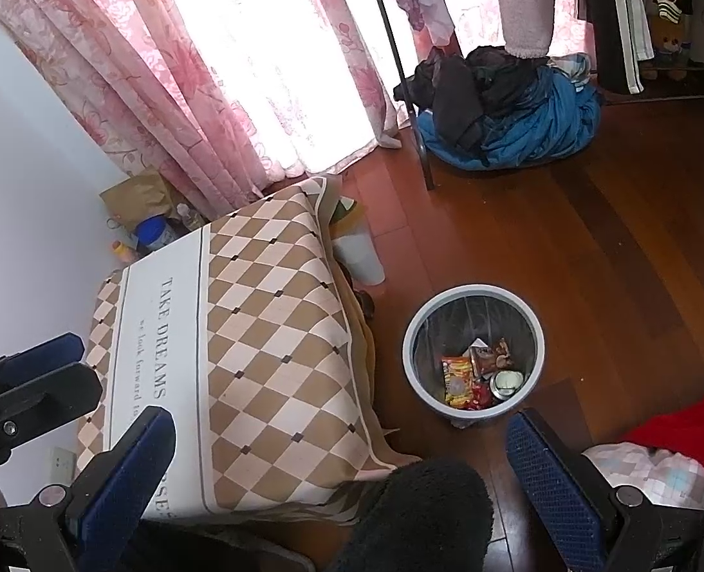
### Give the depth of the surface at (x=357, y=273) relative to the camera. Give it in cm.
107.0

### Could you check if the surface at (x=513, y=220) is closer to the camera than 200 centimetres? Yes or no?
yes

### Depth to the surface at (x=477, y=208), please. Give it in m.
1.152

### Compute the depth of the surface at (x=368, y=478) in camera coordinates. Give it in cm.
46.4

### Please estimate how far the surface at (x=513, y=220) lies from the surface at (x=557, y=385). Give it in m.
0.500

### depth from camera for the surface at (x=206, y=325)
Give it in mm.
664

